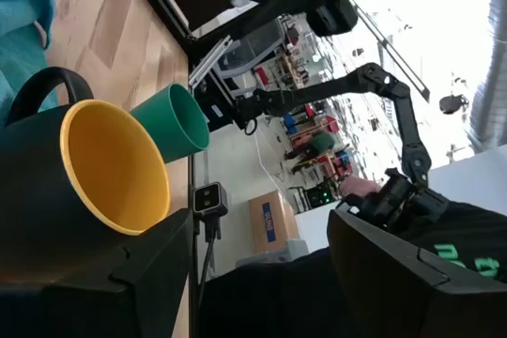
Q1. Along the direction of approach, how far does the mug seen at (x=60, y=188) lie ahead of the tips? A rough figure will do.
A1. 0.04 m

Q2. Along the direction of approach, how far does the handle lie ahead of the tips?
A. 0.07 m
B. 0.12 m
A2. B.

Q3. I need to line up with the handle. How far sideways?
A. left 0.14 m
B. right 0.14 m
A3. A.

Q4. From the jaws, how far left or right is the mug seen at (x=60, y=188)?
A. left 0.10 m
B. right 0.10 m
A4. A.

